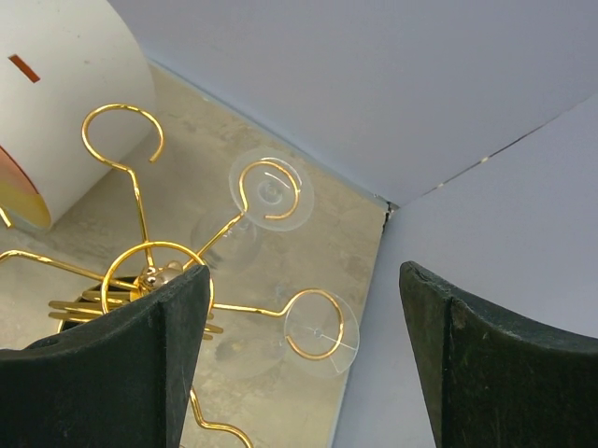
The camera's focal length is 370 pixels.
Query: Q: distance between the point at (518,117) and the point at (381,163)?
1: 12.4cm 2: 6.5cm 3: 3.4cm 4: 23.6cm
Result: 4
Query: Taking 95cm as the threshold, is the point at (556,287) beyond it from the camera?
1: No 2: Yes
Result: 1
Query: Quick check: how far is the point at (303,82) from the point at (556,287)?
1: 45.5cm 2: 28.5cm
Result: 1
Query: Roughly how far is the point at (557,343) from the point at (18,88) in the actual scene?
1: 8.1cm 2: 3.8cm 3: 17.2cm 4: 36.9cm
Result: 4
Query: Could you estimate how far the point at (381,163) is from the camera?
1: 29.5cm 2: 69.2cm 3: 19.2cm 4: 45.2cm
Result: 2
Query: Which of these is closer to the viewer: the point at (18,88) or the point at (303,82)?
1: the point at (18,88) 2: the point at (303,82)
Result: 1
